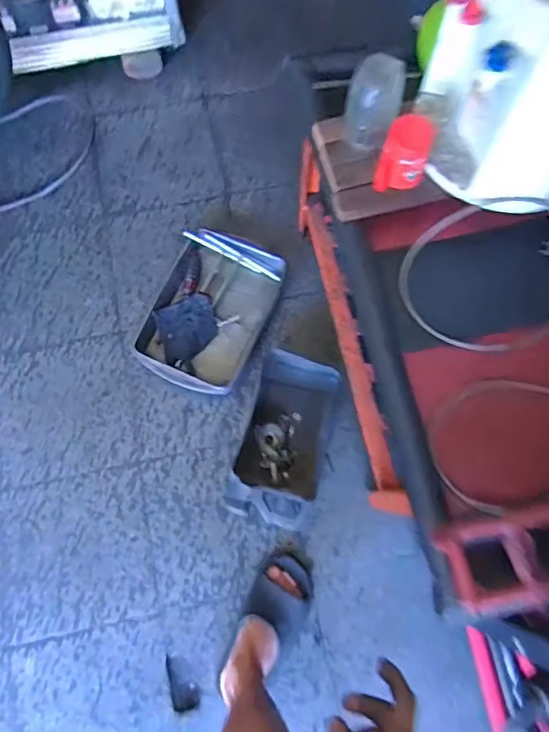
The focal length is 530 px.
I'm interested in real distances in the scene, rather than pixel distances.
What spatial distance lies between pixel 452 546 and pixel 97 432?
0.763 meters

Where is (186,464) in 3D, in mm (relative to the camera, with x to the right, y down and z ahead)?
(-185, 207, 1108)

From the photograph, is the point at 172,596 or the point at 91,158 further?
the point at 91,158

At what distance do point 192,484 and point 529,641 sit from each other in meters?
0.653

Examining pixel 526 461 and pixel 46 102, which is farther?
pixel 46 102

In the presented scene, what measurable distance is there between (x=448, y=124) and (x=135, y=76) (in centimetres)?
92.5

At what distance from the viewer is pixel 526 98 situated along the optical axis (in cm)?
64.4

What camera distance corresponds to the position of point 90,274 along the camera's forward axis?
1.232 m

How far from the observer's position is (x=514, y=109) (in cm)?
66.5

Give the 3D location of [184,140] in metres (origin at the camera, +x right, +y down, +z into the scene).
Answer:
(-0.226, -0.566, 1.331)

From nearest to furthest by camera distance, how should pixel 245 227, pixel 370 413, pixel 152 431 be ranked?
1. pixel 370 413
2. pixel 152 431
3. pixel 245 227

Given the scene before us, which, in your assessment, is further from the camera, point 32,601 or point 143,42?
point 143,42

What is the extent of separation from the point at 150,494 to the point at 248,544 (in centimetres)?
22.4

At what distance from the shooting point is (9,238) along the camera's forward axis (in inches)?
49.65

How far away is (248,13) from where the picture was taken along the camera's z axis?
4.436ft

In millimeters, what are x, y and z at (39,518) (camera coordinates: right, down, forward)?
(-481, 312, 1083)

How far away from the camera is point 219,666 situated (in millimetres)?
1005

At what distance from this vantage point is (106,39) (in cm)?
130.2

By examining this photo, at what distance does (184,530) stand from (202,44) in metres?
1.164

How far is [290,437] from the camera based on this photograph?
111.3 centimetres

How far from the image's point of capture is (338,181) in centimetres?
83.3

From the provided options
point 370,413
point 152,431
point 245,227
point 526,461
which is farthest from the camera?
point 245,227

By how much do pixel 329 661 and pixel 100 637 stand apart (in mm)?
439
